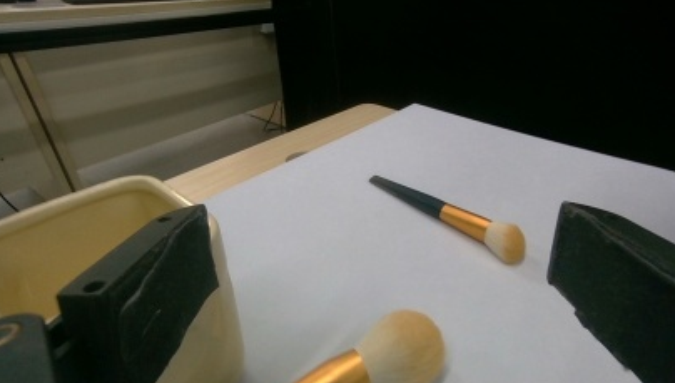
Q: Need depth of the cup at 91,236 from the camera. Report lengths in cm.
A: About 18.6 centimeters.
Q: Say the depth of the spot at pixel 206,17. Report lengths in cm.
A: About 103.5 centimeters.
Q: Which has the lower depth value, the spot at pixel 62,243 or the spot at pixel 299,372?
A: The spot at pixel 62,243.
Q: Of the spot at pixel 194,24 and the spot at pixel 503,181, which lies nearer to the camera?
A: The spot at pixel 503,181.
Q: Does the camera see the spot at pixel 386,338 at a greater distance than the spot at pixel 328,109? Answer yes or no.
A: No.
Q: Find the distance between the spot at pixel 328,109 and the cup at 91,236. Report lengths in cm.
A: About 139.0 centimeters.
